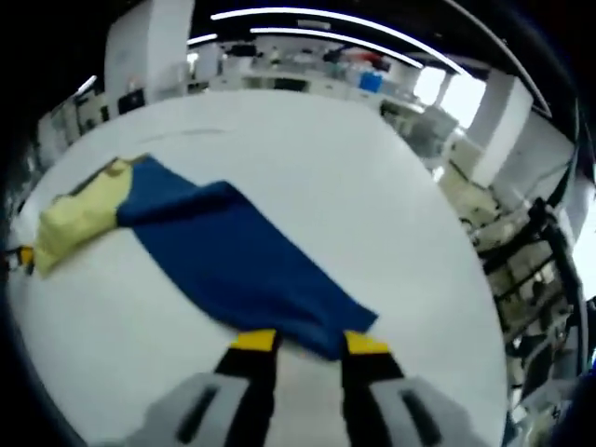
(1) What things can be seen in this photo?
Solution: White table, blue cloth, yellow cloth, gripper fingers, ceiling lights, pillars, background clutter
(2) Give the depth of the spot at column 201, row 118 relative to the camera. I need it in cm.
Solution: 39.7
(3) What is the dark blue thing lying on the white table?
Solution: A piece of cloth
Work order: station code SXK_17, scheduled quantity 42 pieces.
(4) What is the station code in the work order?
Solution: The station code is SXK_17.
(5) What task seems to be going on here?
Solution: The gripper seems to be handling or folding a cloth on the table.
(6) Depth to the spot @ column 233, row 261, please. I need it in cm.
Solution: 16.2
